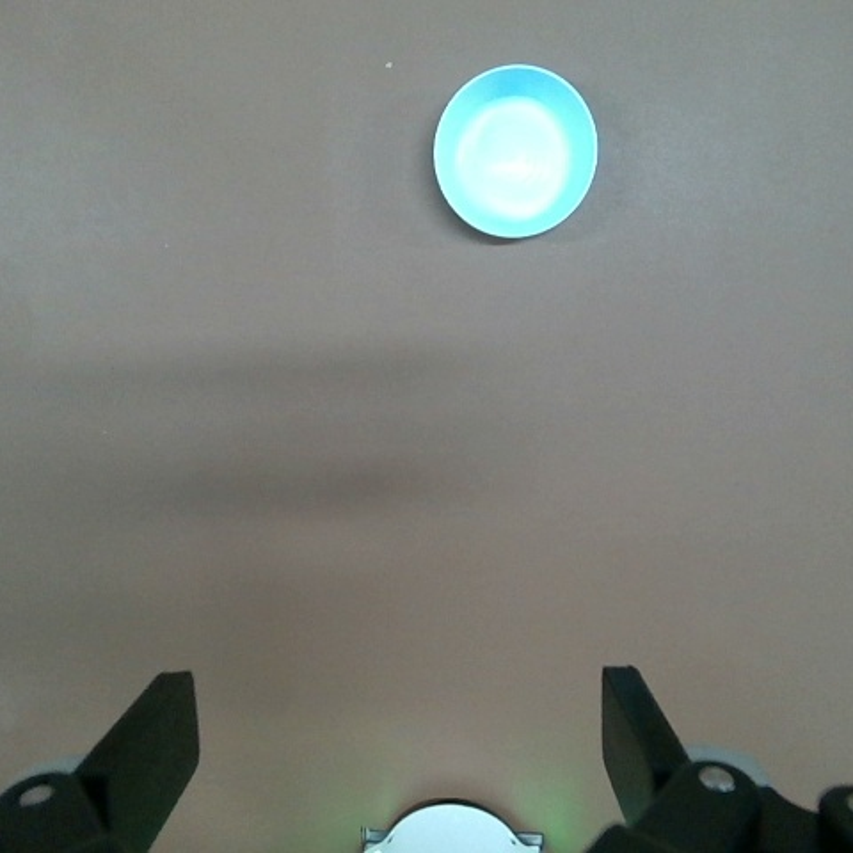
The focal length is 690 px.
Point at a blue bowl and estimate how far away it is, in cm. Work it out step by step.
Position in the image: (518, 141)
Edge pixels: (515, 64), (515, 237)
Span in the image = 237 - 64 = 173 px
Real span ≈ 12.4 cm
Distance = focal length * real span / span in the image = 690 * 12.4 / 173 = 49.5 cm
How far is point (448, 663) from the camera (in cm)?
65.3
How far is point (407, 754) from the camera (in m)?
0.680
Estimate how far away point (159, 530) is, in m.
0.635
